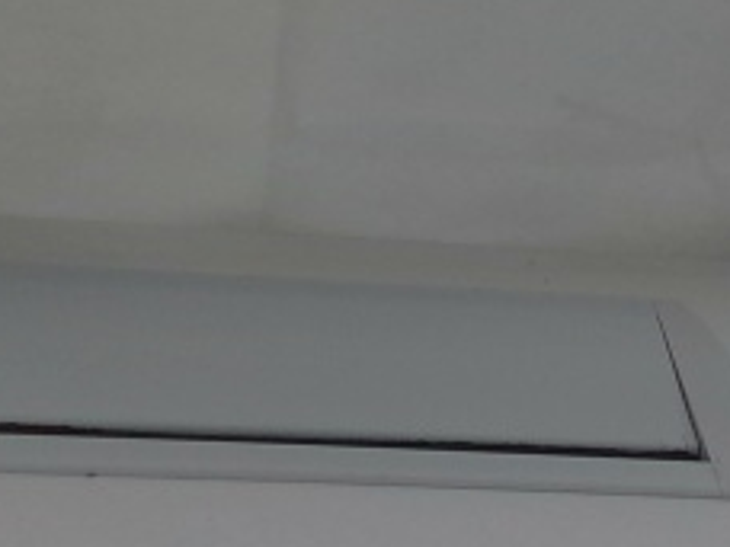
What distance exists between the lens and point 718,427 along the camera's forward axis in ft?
1.538

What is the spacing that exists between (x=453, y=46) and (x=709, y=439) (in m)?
0.172

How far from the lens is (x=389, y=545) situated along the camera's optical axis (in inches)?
16.27

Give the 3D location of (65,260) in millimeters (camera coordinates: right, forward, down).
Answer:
(-109, 546, -5)

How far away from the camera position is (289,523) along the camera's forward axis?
419 mm

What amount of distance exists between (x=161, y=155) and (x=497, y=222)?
131 millimetres

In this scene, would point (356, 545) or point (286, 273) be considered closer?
point (356, 545)

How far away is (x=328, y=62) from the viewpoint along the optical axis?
0.535 meters

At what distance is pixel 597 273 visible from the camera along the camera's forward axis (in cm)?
55.3

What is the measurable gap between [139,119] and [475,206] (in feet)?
0.429

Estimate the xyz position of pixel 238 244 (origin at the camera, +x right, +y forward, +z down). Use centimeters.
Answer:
(-4.8, 56.5, -1.1)

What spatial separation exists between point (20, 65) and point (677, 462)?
0.275m

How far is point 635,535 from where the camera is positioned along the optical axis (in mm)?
422

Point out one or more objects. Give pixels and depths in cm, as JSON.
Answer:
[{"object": "white panel", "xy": [200, 372], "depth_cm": 48.4}]

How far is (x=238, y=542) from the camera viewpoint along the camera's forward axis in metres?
0.410

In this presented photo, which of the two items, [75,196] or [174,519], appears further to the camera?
[75,196]

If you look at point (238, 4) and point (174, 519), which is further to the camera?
point (238, 4)

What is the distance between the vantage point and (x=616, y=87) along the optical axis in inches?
21.05
